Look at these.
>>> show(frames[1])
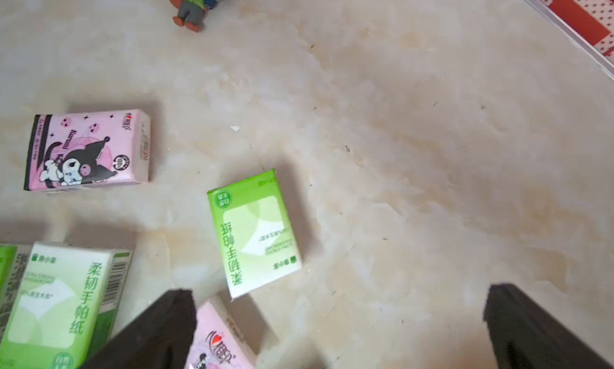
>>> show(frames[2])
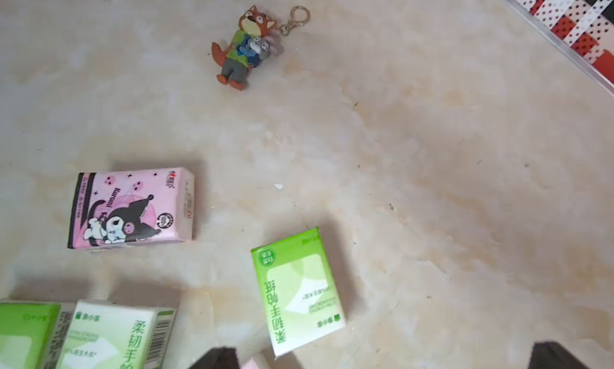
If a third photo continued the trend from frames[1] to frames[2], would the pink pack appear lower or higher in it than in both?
lower
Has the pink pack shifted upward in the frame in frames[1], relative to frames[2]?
yes
